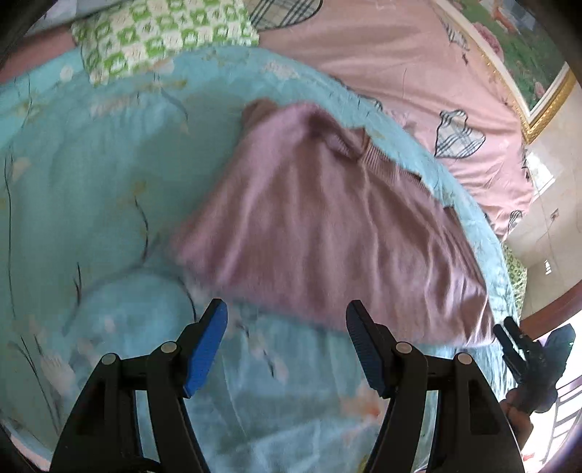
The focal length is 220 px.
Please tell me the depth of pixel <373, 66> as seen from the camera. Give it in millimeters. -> 359mm.
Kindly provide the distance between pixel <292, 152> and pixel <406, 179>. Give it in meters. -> 0.249m.
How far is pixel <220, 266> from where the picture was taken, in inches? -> 5.5in.
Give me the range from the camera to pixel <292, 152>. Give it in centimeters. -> 22.1cm.
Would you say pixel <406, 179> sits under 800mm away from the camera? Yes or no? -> Yes.
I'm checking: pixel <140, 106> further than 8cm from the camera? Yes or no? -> Yes.
